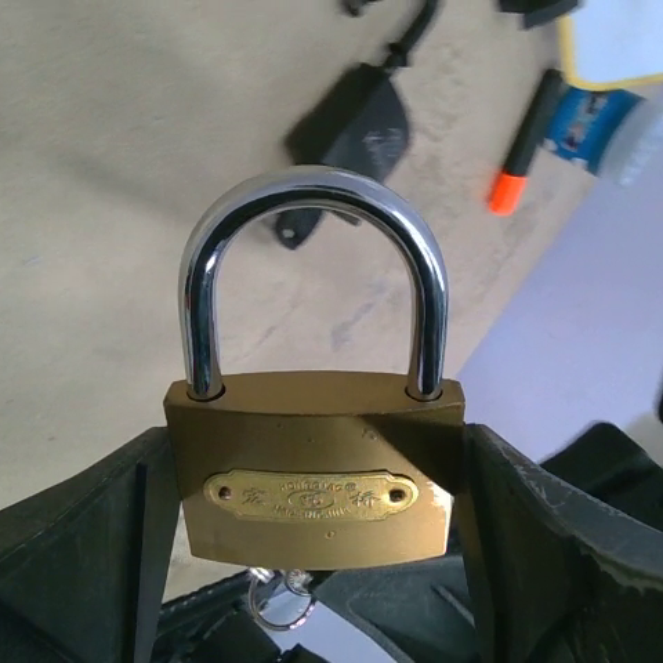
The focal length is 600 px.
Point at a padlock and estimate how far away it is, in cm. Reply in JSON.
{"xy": [318, 452], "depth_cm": 12.6}
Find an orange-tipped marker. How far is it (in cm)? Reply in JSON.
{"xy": [537, 116], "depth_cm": 41.3}
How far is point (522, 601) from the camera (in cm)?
9.9
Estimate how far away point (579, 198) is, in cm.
67.8
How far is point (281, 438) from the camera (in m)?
0.125
